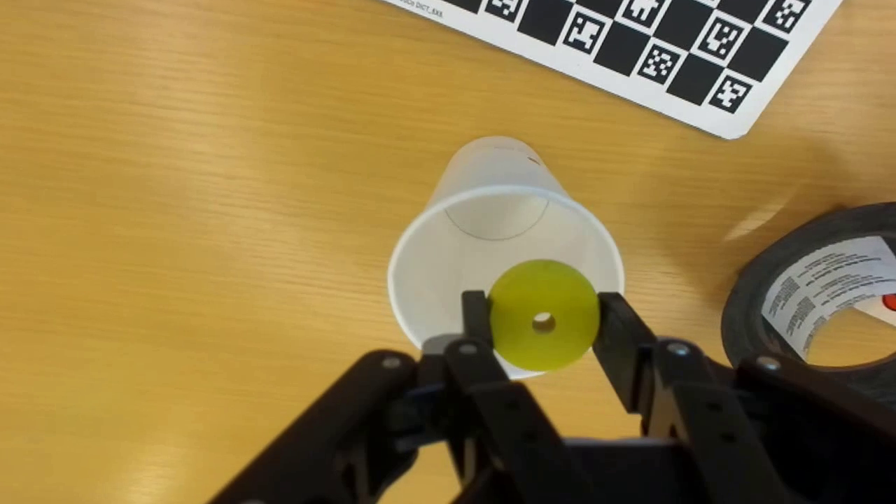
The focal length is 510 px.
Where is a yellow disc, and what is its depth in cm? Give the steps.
Location: (545, 293)
Opposite edges: (543, 260), (543, 371)
Size in pixels = 371 − 260 = 111 px
True size ≈ 3.7 cm
Distance = focal length × true size / size in pixels = 510 × 3.7 / 111 = 17.0 cm
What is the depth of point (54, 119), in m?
0.279
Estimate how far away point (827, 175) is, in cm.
27.9
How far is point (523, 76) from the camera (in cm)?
25.9
